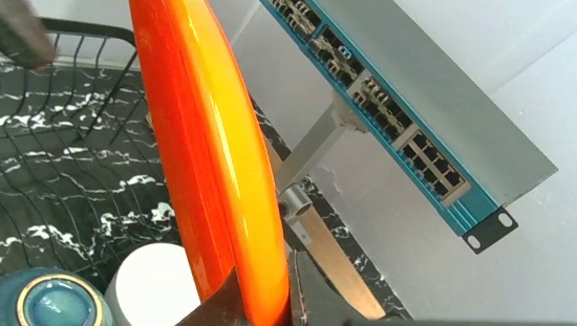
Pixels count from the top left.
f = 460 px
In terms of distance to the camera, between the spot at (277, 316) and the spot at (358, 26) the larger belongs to the spot at (358, 26).
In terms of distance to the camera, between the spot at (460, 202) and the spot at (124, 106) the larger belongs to the spot at (124, 106).
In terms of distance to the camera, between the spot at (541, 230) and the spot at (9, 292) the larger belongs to the spot at (541, 230).
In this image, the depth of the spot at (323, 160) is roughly 841 mm.
